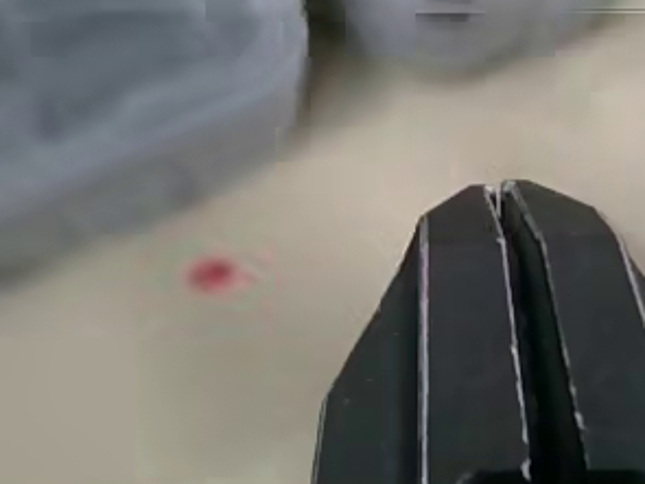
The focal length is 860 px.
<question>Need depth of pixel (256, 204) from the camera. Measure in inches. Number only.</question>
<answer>4.9</answer>
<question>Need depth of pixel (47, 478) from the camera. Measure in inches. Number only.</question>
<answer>4.2</answer>
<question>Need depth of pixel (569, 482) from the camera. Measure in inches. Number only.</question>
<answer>2.3</answer>
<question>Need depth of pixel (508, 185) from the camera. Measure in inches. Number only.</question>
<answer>3.5</answer>
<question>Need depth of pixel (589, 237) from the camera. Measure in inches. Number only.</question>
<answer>2.9</answer>
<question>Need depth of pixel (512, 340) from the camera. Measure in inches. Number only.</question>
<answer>2.6</answer>
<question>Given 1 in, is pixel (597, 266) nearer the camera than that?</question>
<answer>nope</answer>
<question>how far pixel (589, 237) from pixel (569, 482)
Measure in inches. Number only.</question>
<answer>0.9</answer>
